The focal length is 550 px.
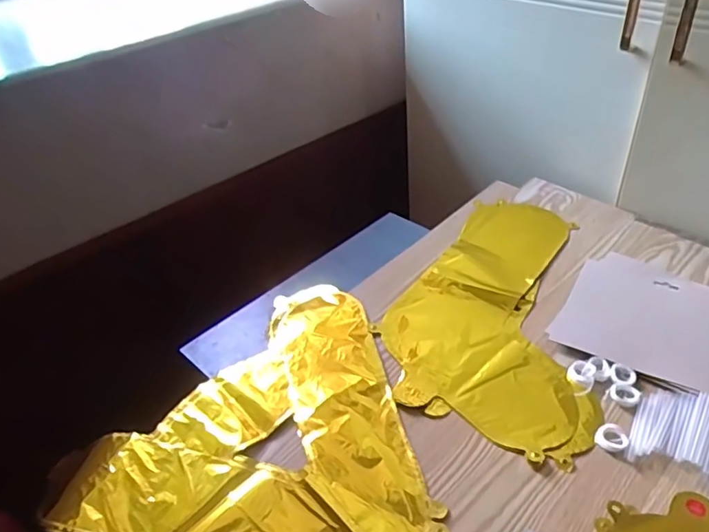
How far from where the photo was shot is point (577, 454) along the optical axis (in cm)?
52.4

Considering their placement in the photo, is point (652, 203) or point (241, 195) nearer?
point (652, 203)

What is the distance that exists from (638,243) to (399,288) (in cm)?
34.2

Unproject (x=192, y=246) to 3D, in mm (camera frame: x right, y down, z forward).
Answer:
(-307, -36, 1039)

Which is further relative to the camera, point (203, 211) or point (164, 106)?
point (203, 211)

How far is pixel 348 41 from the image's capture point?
119.1cm

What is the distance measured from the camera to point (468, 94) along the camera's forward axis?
1.125 meters

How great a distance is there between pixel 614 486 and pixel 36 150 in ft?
2.525

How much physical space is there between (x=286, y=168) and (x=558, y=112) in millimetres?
569

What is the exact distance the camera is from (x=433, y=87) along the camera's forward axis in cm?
112.3

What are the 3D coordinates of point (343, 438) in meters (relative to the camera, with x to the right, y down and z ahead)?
(-0.011, 0.174, 0.556)

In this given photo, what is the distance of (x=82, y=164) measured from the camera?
0.809 metres

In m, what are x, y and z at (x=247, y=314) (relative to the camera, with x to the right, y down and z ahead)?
(-0.144, 0.065, 0.735)

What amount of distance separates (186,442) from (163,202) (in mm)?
589

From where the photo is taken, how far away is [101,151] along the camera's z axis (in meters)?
0.817

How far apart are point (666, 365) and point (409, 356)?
0.275m

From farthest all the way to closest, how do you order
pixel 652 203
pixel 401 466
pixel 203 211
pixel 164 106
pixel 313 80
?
pixel 313 80 → pixel 203 211 → pixel 164 106 → pixel 652 203 → pixel 401 466

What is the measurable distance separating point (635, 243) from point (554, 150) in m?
0.421

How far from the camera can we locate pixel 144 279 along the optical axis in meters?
0.950

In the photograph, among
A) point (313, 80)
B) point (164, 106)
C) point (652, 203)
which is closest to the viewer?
point (652, 203)

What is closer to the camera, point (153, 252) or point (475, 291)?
point (475, 291)

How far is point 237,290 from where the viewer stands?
1.176 meters

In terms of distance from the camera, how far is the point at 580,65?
41.40 inches
